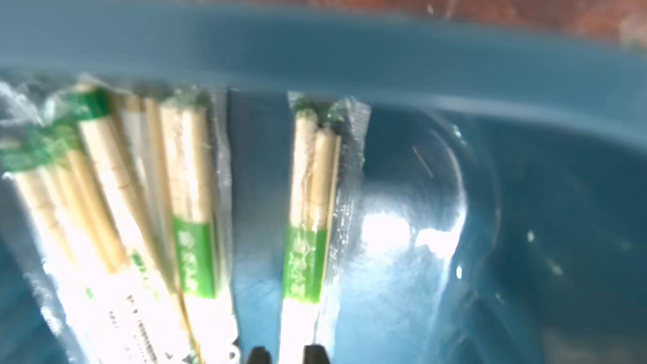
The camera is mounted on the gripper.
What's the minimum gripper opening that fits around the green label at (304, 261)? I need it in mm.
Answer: 12
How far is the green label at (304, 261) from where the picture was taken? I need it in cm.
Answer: 10.3
